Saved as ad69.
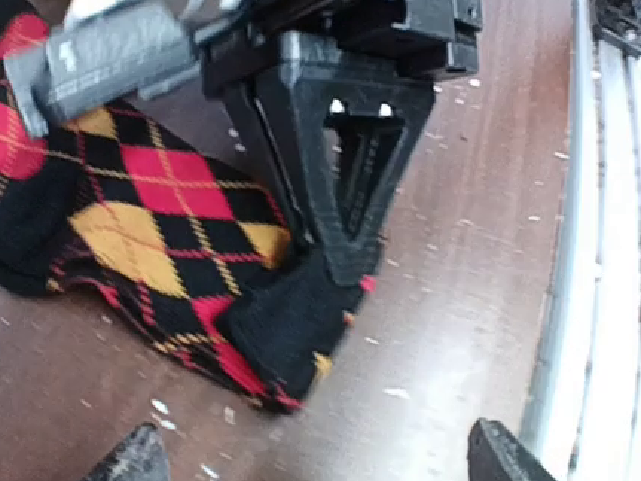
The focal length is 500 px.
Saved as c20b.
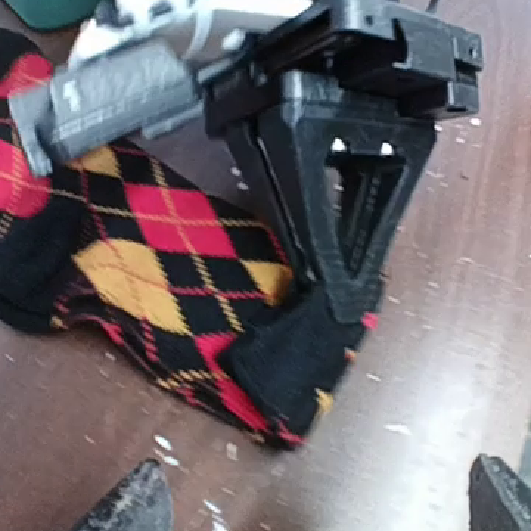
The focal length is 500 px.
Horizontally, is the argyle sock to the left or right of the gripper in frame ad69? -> left
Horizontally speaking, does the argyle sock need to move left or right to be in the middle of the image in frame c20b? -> right
